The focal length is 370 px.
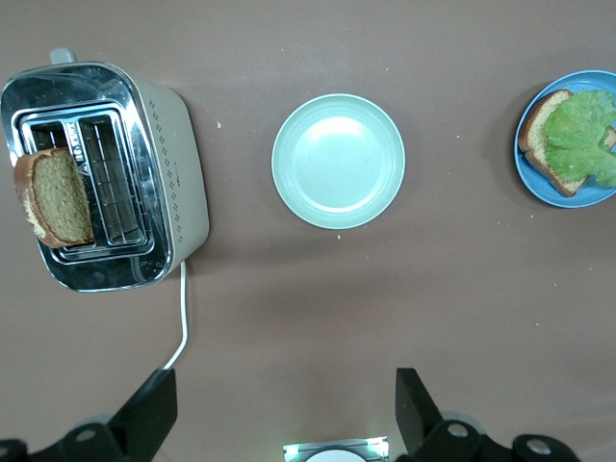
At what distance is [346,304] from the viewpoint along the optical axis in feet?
2.066

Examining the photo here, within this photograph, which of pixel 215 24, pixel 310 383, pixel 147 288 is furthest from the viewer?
pixel 310 383

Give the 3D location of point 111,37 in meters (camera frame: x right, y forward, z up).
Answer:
(-0.291, 0.538, 0.288)

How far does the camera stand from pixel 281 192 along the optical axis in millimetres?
565

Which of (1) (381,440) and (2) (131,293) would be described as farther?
(1) (381,440)

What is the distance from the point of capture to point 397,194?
23.21 inches

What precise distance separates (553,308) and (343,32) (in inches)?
22.29

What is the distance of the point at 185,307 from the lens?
629mm

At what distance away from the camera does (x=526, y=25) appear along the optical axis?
53.6 cm

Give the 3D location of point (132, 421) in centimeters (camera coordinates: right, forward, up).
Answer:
(-5.5, 11.4, -5.8)

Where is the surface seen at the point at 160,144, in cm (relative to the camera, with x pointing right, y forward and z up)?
(-17.1, 42.1, 10.2)

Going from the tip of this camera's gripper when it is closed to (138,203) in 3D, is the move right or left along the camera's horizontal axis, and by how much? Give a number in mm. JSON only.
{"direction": "left", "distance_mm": 180}

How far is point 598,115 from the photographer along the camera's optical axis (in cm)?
51.9

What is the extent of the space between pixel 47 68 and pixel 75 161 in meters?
0.095

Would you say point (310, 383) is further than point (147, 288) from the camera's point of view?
Yes

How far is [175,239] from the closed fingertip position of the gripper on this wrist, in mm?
316

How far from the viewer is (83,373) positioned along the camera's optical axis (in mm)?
659

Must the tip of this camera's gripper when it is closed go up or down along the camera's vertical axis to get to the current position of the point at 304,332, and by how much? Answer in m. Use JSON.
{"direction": "down", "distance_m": 0.105}

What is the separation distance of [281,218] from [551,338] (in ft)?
1.678

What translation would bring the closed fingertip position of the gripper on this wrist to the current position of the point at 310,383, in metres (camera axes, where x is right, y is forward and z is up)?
(0.009, 0.499, -0.203)

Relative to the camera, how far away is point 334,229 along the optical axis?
1.975 ft

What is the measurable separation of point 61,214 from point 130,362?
0.363 m

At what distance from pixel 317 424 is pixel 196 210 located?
0.449 m

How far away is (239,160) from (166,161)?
0.157m

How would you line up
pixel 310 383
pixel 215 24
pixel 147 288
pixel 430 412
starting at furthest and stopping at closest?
pixel 310 383, pixel 147 288, pixel 215 24, pixel 430 412

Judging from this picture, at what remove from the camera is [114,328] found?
639 mm
